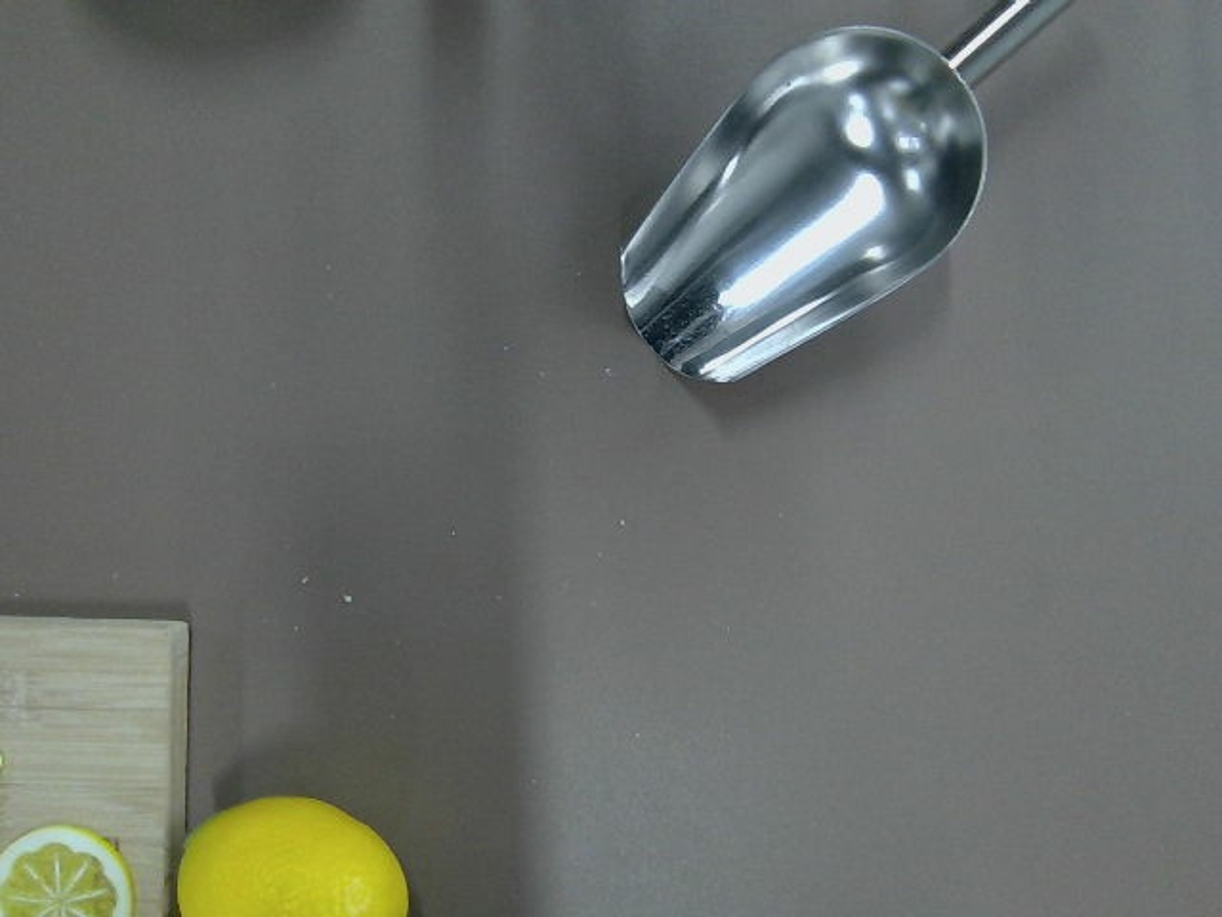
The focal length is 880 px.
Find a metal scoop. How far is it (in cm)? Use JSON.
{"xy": [812, 199], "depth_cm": 34.1}
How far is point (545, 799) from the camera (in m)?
0.364
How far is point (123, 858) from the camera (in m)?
0.348
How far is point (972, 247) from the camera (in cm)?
36.6
